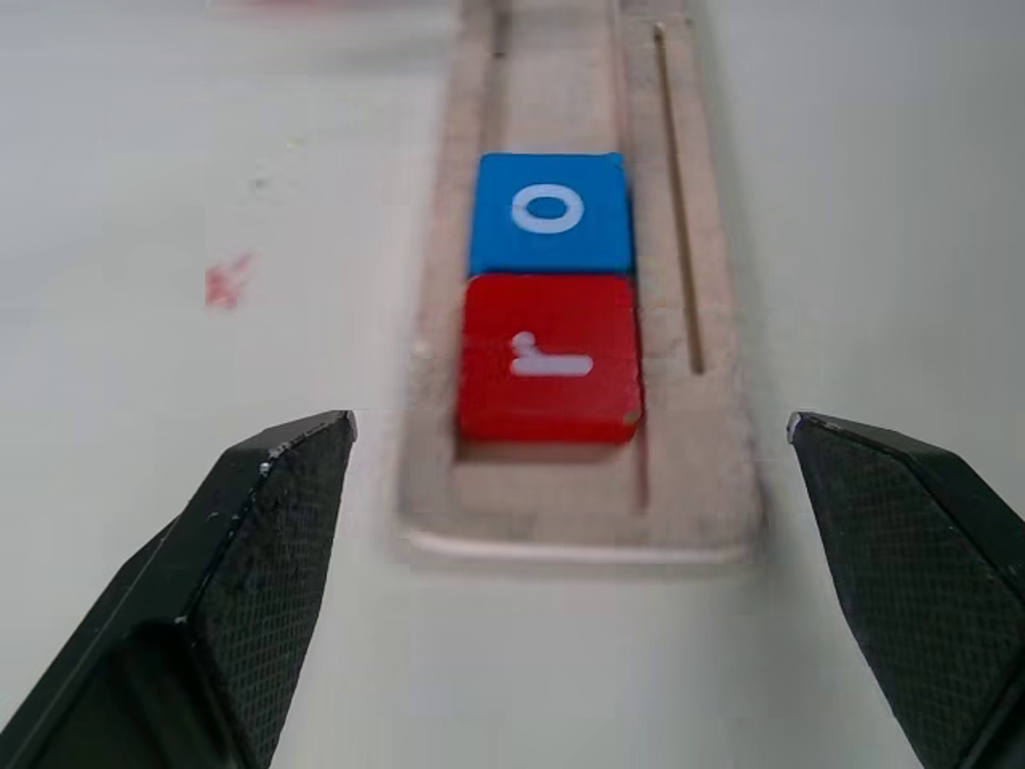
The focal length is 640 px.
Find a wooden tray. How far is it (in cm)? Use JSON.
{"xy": [705, 465], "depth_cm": 10.6}
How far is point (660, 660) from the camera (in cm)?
9.3
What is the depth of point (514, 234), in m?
0.125
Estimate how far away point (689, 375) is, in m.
0.114
